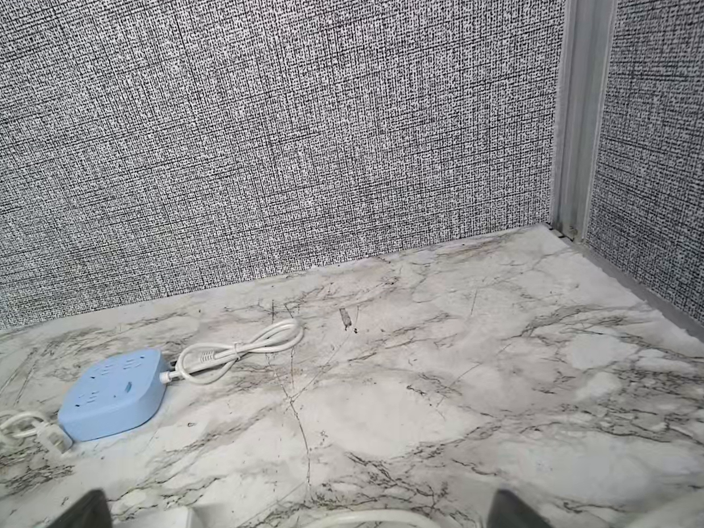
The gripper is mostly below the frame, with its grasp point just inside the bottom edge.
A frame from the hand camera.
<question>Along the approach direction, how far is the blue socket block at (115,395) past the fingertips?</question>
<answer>About 24.9 cm.</answer>
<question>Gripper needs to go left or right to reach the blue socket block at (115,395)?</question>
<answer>That's left.</answer>
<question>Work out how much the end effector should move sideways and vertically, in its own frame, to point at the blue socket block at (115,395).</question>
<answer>You'd move 19.9 cm to the left and 17.3 cm down.</answer>
